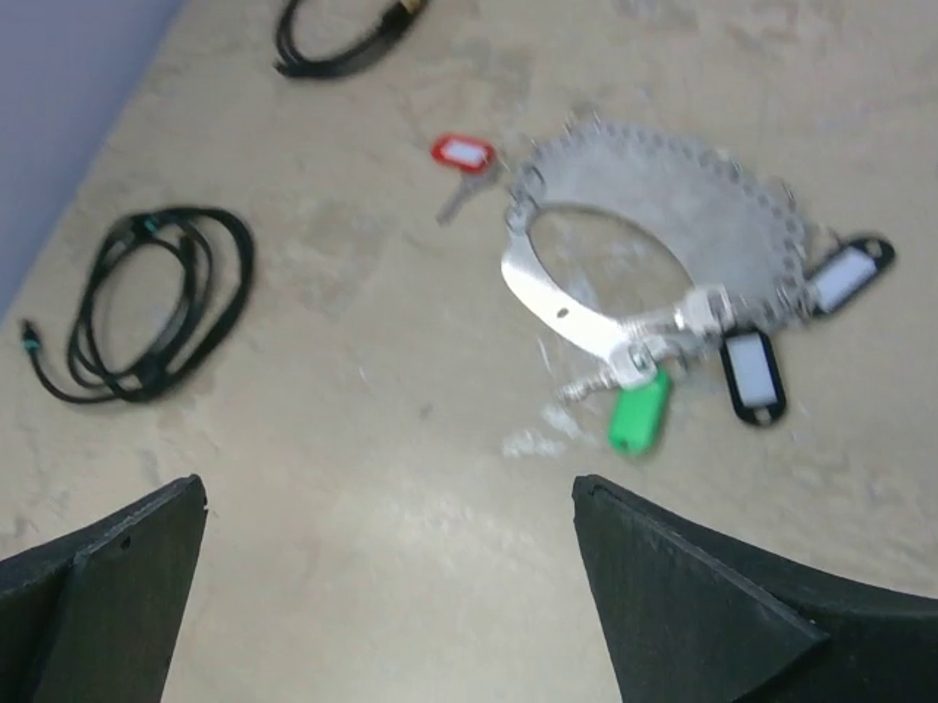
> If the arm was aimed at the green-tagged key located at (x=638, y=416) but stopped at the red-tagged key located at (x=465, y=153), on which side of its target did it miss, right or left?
left
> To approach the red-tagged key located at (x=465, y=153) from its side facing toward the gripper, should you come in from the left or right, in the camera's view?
left
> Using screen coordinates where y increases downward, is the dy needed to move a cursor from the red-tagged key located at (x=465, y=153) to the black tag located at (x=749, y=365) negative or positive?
positive
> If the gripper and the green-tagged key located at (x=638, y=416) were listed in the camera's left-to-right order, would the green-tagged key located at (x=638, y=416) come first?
no
